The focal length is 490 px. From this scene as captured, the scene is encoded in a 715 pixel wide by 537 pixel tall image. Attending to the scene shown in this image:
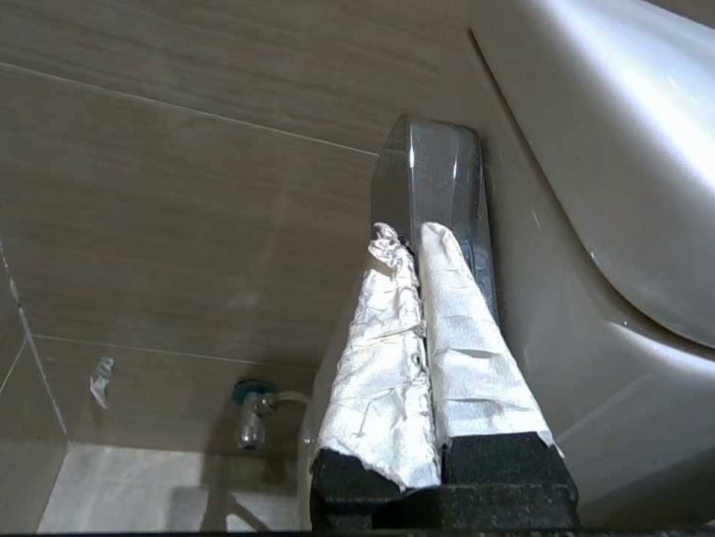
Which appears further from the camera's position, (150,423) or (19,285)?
(150,423)

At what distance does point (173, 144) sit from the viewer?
1.134 ft

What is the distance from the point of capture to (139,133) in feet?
1.101

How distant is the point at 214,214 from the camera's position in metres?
0.403

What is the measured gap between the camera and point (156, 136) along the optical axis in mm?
339

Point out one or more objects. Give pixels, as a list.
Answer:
- glossy chrome flush lever (432, 175)

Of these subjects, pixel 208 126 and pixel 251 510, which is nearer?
pixel 208 126

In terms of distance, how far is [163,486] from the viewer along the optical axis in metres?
0.686

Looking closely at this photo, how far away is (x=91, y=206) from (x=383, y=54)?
25.6cm

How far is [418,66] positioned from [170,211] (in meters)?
0.227

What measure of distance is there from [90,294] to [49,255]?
61 millimetres

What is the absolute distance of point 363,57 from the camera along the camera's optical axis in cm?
30.0

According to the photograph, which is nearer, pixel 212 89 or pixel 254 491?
pixel 212 89

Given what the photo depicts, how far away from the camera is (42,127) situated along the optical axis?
327 millimetres

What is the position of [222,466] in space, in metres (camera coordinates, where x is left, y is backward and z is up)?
(0.207, -0.732, -0.303)

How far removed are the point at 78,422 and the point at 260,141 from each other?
0.531m

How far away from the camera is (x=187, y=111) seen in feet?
1.069

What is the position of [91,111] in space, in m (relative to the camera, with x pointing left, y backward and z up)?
(0.175, -0.319, 0.103)
